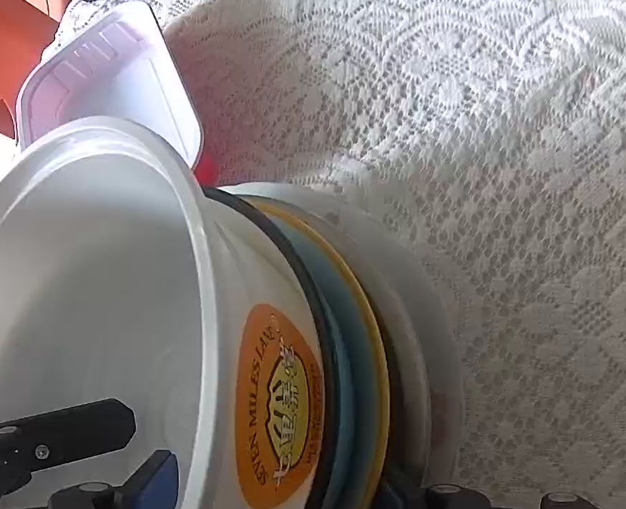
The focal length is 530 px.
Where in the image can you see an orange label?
(277, 409)

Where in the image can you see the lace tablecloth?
(617,212)

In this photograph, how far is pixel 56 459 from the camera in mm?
143

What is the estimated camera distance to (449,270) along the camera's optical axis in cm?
23.6

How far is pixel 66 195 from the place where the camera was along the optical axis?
0.150 m

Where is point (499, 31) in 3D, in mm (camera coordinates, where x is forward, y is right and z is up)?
(270, 105, 128)

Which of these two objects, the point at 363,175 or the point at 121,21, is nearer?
the point at 363,175

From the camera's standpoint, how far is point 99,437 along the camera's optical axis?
15.4 cm

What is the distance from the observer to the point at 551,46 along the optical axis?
25.6 centimetres

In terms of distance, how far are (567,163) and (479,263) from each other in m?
0.068

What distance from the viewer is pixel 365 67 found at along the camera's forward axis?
11.32 inches

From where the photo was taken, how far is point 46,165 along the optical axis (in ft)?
0.447

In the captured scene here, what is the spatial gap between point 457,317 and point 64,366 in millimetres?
161

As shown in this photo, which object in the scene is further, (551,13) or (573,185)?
(551,13)

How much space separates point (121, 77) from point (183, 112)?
104 millimetres

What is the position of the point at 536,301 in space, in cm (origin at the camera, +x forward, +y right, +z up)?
(21.9, 9.8, -1.8)

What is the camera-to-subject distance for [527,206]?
0.770ft

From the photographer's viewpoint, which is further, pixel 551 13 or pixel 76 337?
pixel 551 13

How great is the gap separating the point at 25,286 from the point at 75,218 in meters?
0.030
